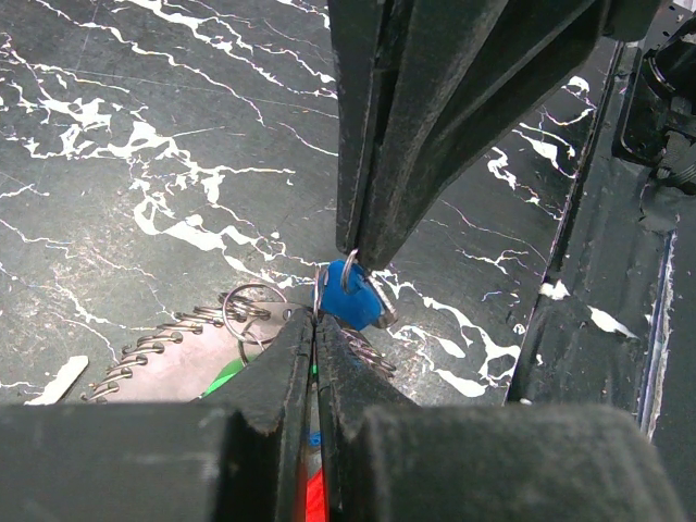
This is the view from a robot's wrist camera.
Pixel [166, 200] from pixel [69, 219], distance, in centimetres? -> 4.9 centimetres
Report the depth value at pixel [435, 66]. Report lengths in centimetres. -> 8.5 centimetres
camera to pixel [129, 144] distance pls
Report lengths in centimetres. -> 25.7 centimetres
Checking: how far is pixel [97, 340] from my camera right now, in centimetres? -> 20.9 centimetres
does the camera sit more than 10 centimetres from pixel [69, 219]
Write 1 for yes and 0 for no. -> 1
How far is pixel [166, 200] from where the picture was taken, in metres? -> 0.247 metres
